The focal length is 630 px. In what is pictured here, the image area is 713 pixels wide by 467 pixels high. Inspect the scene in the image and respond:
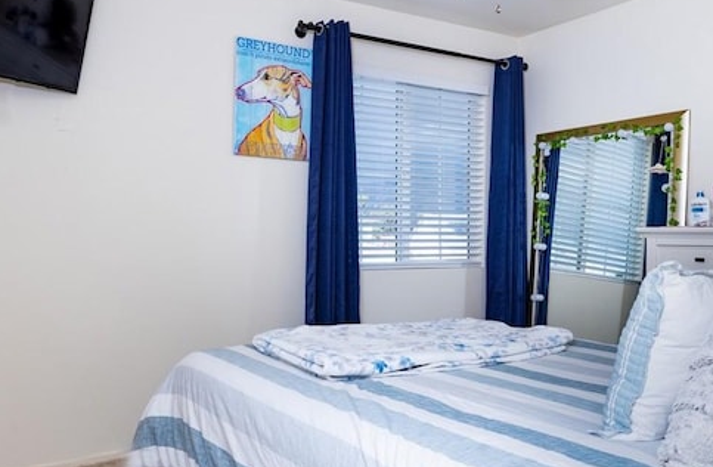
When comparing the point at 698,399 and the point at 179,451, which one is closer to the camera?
the point at 698,399

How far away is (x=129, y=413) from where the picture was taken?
9.92 ft

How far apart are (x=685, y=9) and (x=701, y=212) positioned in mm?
1097

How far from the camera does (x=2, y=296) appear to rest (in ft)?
8.96

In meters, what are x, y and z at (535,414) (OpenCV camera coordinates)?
(0.42, 0.42, 1.49)

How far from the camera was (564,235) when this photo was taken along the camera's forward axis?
392cm

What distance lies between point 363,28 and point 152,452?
2.62 meters

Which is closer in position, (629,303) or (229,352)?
(229,352)

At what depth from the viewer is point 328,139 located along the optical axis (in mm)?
3419

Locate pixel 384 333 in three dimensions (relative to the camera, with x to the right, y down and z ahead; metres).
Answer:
(0.11, 0.38, 2.40)

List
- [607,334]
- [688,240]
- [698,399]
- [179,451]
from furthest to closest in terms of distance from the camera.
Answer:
[607,334], [688,240], [179,451], [698,399]

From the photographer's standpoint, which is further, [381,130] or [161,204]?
[381,130]

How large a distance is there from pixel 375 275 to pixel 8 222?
6.42 ft

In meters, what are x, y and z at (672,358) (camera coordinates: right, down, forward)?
(0.66, 0.26, 1.34)

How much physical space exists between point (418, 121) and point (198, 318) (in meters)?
1.79

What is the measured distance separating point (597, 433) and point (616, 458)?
0.15m

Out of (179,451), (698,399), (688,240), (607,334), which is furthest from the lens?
(607,334)

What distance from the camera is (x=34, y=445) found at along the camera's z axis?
280cm

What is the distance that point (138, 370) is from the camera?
10.0 feet

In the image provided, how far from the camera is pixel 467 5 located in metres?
3.71

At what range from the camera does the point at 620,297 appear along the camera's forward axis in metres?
3.53

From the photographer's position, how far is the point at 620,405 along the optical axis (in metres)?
1.38

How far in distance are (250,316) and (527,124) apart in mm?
2231
